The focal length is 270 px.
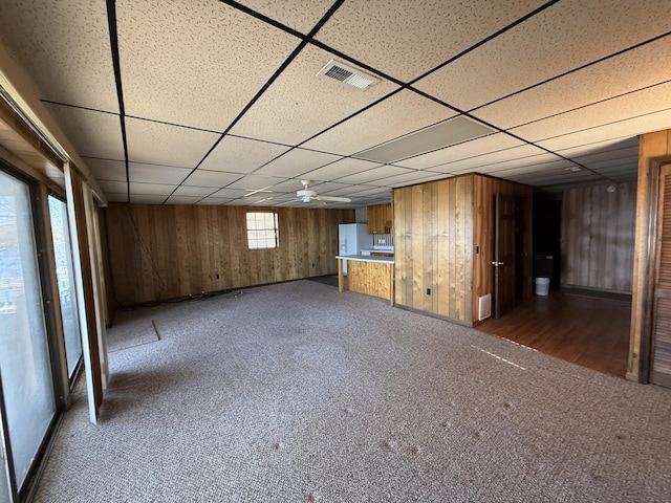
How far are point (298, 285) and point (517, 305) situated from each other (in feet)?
16.3

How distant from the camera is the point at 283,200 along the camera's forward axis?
20.7ft

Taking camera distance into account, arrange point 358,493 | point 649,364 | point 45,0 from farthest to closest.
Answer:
point 649,364 → point 358,493 → point 45,0

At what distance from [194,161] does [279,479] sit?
2.73 meters

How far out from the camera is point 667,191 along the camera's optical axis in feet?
7.23

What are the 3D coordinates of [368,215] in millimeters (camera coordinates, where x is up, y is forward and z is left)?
(1099, 8203, -1004)

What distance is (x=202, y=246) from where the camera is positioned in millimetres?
6723

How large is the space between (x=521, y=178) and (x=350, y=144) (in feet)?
11.5

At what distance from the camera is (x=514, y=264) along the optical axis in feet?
16.0

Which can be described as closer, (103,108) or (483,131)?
(103,108)

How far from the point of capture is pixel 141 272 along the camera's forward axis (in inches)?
236

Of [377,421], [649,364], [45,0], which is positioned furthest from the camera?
[649,364]

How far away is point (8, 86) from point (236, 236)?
6.33 m

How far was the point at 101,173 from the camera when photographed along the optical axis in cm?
308

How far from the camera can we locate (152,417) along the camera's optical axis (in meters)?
2.15

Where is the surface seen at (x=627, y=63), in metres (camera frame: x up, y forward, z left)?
(0.86, 1.23, -1.33)

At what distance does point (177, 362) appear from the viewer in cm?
309

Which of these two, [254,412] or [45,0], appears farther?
[254,412]

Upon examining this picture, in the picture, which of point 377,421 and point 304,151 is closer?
point 377,421

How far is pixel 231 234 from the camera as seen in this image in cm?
709

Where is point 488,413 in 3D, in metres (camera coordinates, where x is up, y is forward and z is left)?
(-1.24, 2.07, -1.17)

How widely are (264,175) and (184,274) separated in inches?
171

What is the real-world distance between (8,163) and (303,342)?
9.87 ft
